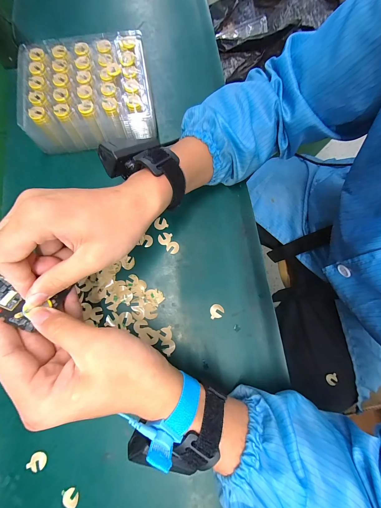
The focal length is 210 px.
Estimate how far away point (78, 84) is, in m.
0.28
